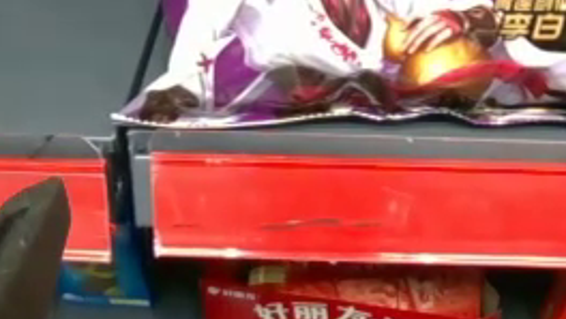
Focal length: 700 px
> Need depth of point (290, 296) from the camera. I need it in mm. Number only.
544
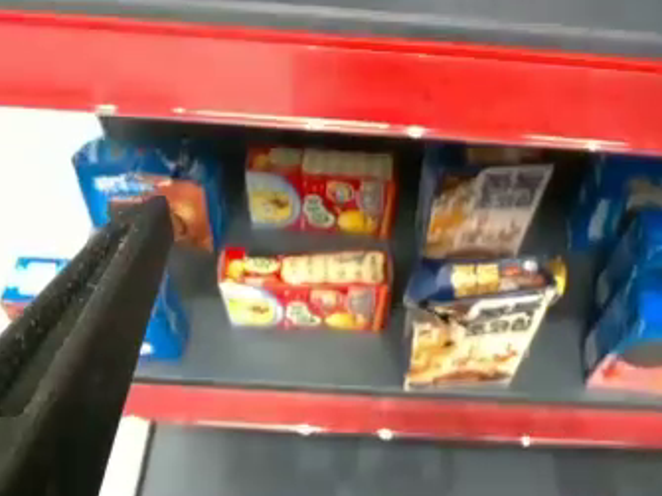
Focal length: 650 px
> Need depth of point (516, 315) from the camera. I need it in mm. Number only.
520
